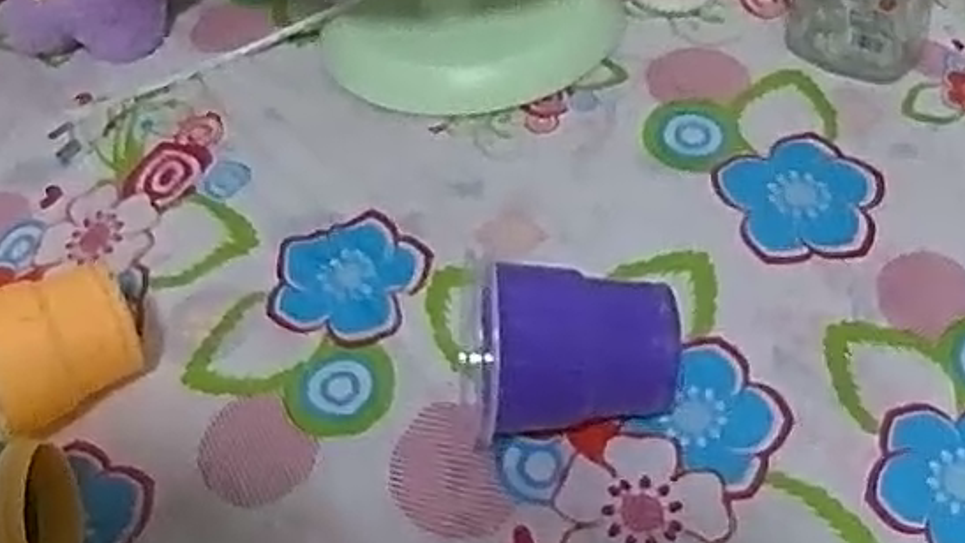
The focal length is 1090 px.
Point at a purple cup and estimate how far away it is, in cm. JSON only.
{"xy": [579, 344], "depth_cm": 40.2}
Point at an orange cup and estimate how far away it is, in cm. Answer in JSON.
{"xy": [44, 339], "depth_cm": 41.0}
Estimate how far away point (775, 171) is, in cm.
54.4
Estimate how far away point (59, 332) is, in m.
0.414
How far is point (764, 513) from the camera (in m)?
0.419
